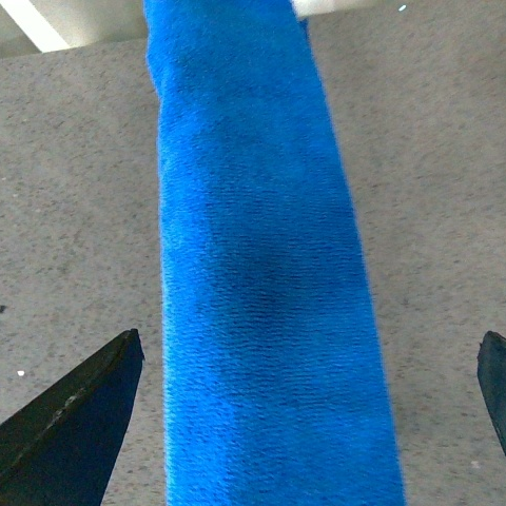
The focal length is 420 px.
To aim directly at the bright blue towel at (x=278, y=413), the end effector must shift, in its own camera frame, down.
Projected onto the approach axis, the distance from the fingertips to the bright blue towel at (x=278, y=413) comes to 3.8 cm.
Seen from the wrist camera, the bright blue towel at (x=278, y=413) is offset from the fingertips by 0.4 cm to the left.
